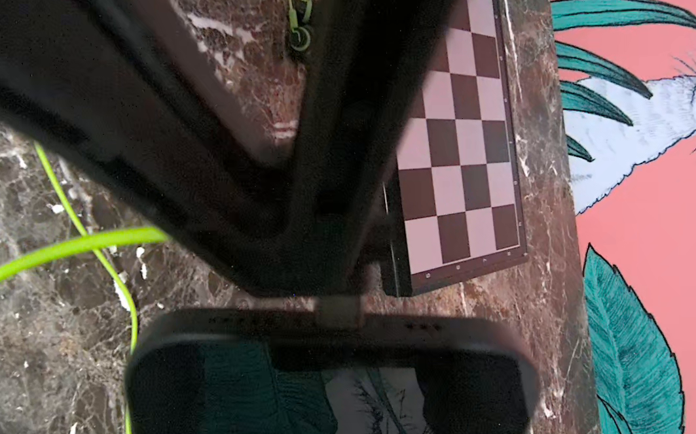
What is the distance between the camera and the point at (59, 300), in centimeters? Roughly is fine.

19

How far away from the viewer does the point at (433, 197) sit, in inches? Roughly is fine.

12

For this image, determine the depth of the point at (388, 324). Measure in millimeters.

68

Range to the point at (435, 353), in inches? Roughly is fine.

3

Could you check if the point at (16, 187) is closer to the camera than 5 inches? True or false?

False

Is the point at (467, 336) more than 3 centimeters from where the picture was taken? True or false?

True

